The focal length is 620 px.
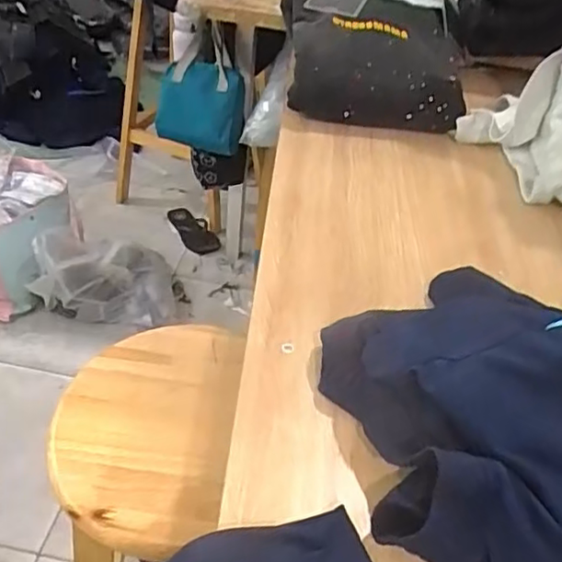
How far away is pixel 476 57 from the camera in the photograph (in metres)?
1.10

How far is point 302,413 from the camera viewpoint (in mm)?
531

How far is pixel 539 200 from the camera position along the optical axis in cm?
78.8

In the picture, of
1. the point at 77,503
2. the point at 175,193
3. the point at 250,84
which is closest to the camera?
the point at 77,503

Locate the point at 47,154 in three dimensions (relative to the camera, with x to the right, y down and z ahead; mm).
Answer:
(-825, -445, 2208)

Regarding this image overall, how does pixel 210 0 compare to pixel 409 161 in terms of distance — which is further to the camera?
pixel 210 0

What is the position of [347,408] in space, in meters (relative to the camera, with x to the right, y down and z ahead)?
(0.055, 0.107, 0.524)

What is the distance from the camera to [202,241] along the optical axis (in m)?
1.87

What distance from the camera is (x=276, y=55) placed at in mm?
1375

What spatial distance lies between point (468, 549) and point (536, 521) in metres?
0.05

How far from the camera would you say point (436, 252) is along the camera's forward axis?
0.72 meters

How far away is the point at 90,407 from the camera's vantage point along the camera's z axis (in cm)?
70.8

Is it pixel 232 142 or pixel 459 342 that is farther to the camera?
pixel 232 142

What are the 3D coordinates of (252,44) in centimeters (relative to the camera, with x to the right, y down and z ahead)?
(-5.9, -49.1, 129.3)

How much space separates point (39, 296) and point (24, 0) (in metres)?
1.27

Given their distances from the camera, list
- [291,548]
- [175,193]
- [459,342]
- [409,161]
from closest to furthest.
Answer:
[291,548]
[459,342]
[409,161]
[175,193]

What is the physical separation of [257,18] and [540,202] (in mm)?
693

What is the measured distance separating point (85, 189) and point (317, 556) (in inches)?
68.66

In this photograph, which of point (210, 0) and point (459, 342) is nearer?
point (459, 342)

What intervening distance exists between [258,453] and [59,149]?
6.439ft

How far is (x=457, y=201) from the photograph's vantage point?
797 millimetres

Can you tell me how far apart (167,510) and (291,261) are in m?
0.29

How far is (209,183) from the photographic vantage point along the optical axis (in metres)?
1.55
